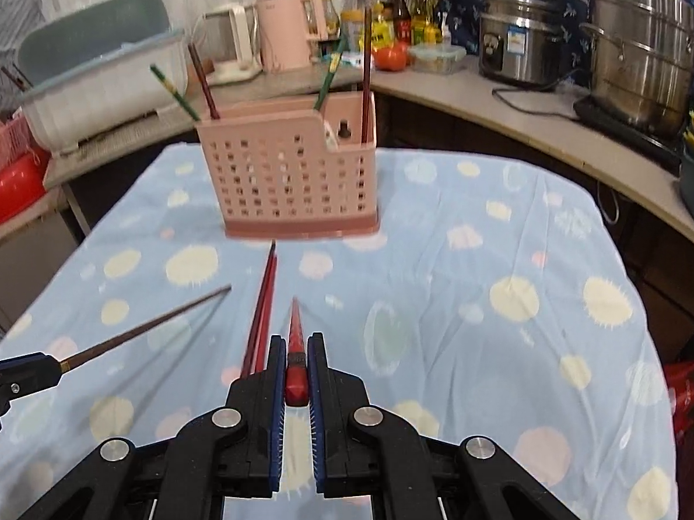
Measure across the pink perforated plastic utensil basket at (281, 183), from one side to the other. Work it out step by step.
Real span: about 16.3 cm
Edges: (283, 98), (296, 238)
Span in the image = sqrt((296 - 283)^2 + (238 - 98)^2) = 141 px
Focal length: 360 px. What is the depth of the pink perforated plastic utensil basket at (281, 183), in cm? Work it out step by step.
Distance = focal length * real span / span in the image = 360 * 16.3 / 141 = 41.6 cm
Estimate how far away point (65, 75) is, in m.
0.556
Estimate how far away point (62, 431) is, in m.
0.244
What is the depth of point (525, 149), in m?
0.566
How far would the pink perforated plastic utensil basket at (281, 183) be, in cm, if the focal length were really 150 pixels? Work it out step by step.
Distance = focal length * real span / span in the image = 150 * 16.3 / 141 = 17.3 cm
